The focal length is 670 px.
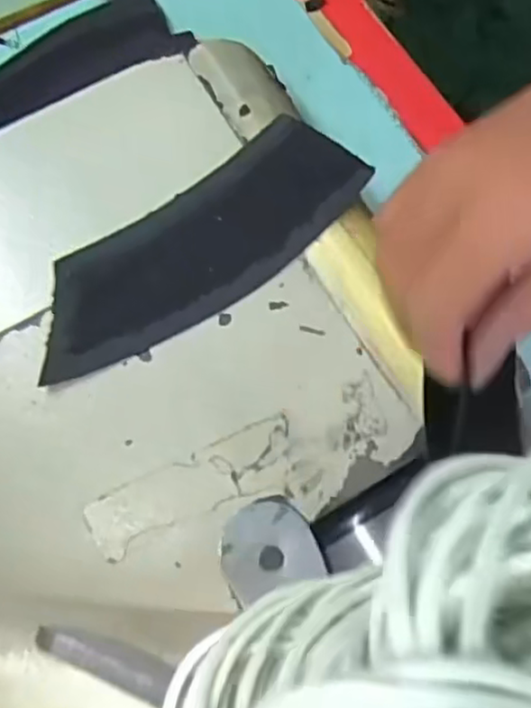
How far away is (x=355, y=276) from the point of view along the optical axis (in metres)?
0.285

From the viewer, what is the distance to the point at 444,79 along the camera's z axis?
4.786 ft

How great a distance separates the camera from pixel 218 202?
0.291 metres

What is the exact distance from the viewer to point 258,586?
0.826 feet

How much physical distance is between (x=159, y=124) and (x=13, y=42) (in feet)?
0.791

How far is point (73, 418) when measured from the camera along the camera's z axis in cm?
27.3

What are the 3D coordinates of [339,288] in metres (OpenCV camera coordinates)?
(0.031, -0.028, 0.284)

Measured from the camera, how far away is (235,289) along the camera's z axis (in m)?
0.286

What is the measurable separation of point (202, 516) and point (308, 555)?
0.043 meters

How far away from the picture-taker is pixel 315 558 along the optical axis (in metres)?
0.254

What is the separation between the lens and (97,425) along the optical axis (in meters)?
0.272

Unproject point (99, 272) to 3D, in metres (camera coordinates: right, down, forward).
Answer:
(-0.071, -0.035, 0.288)

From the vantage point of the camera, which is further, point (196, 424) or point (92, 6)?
point (92, 6)

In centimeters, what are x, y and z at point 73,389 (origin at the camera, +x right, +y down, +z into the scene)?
(-7.7, 1.4, 27.5)

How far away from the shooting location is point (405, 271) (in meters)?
0.225

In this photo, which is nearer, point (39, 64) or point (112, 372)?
point (112, 372)

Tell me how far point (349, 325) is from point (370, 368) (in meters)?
0.020

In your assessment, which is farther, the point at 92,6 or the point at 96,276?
the point at 92,6

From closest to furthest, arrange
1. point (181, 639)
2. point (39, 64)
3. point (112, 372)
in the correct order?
point (181, 639) → point (112, 372) → point (39, 64)

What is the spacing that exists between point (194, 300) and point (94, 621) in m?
0.127

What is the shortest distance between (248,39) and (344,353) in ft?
1.068

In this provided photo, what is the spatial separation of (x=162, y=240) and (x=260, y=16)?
0.981 ft

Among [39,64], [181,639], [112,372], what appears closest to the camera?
[181,639]
